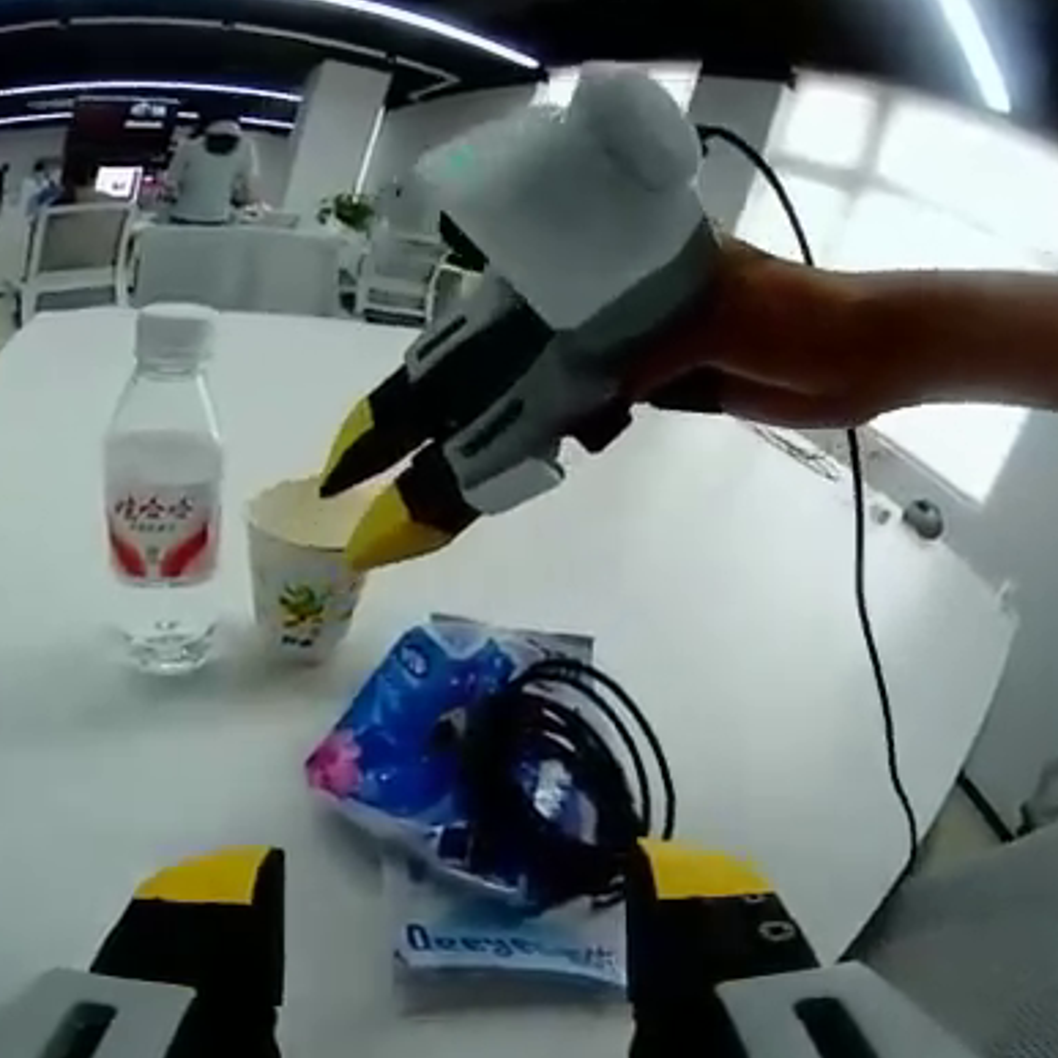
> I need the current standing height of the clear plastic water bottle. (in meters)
0.170m
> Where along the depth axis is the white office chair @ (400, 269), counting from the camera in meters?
2.988m
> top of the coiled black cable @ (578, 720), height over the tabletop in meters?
0.049m
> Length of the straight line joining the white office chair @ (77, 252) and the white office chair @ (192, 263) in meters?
1.447m
